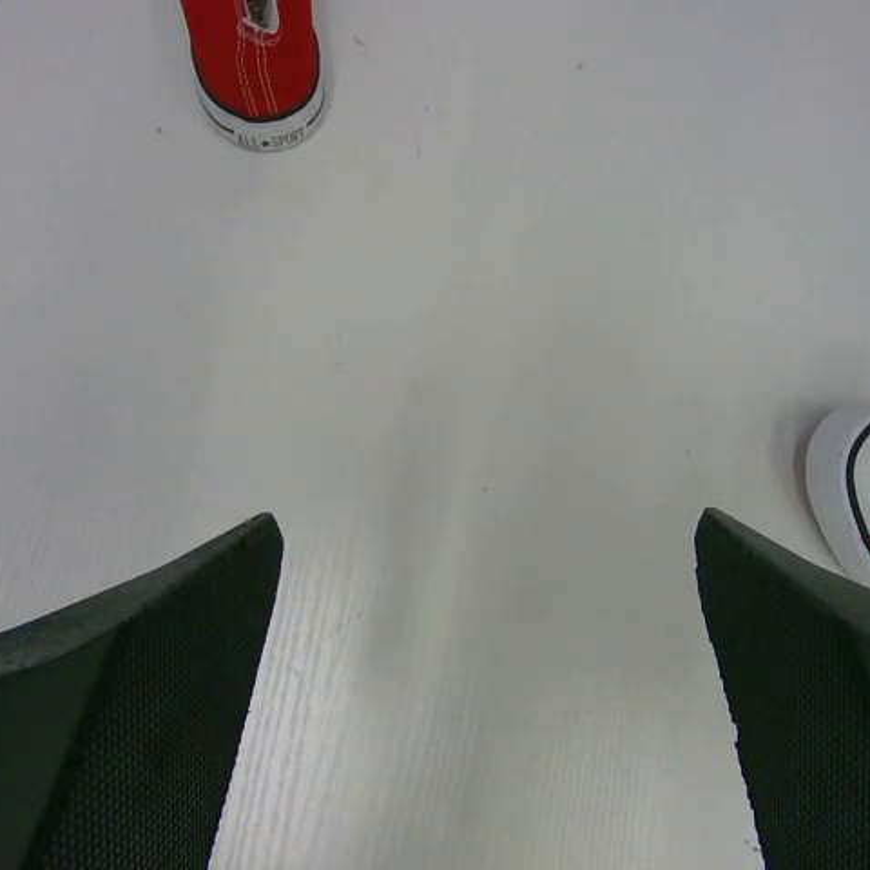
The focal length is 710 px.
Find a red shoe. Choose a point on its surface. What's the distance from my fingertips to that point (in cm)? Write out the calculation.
Where the fingertips would meet: pixel (482, 527), depth ≈ 14.9 cm
Red shoe: pixel (252, 46), depth ≈ 32.3 cm
Ahead = object depth − fingertip depth = 32.3 − 14.9 = 17.4 cm
Right of the fingertips ≈ -10.7 cm
Down from the fingertips ≈ -19.9 cm
Straight-line distance = √(ahead² + right² + down²) = √(17.4² + (-10.7)² + (-19.9)²) = 28.5 cm
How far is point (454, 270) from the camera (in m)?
0.372
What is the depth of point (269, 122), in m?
0.361
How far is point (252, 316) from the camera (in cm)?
35.2
